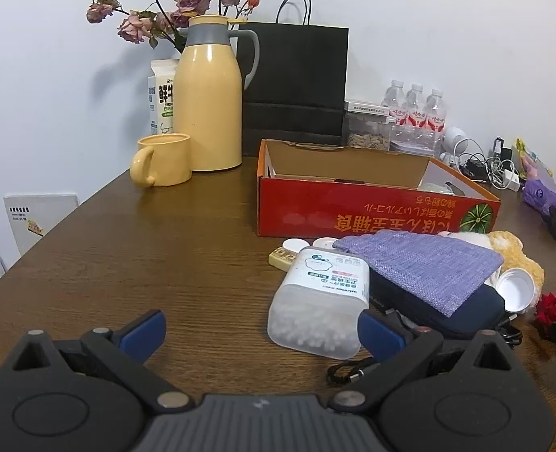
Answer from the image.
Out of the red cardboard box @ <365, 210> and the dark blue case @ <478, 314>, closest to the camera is the dark blue case.
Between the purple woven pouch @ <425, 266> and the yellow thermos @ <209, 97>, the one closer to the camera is the purple woven pouch.
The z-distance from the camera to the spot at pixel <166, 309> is 9 inches.
